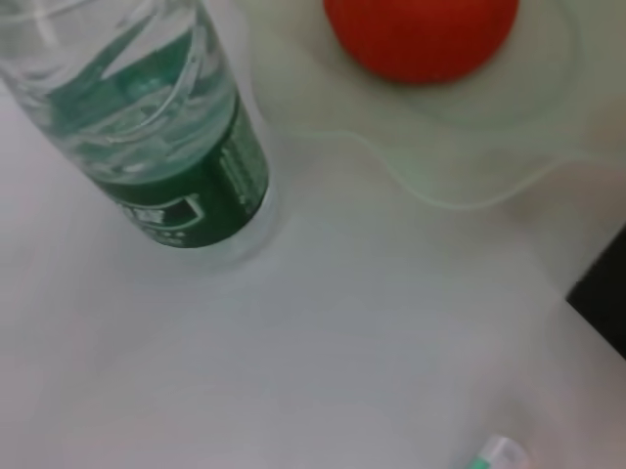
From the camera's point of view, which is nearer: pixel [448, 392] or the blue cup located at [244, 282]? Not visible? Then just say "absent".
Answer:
absent
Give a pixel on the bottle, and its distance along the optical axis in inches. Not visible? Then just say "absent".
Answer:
[167, 147], 6.7 inches
